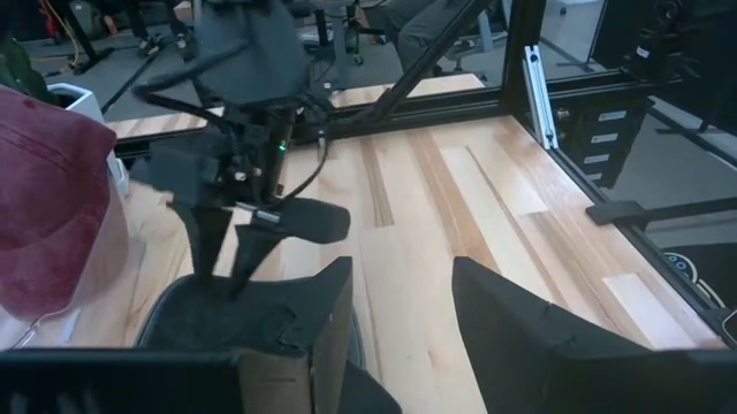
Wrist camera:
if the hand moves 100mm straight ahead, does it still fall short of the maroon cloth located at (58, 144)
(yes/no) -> Yes.
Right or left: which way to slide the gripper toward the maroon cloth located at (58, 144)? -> Left.
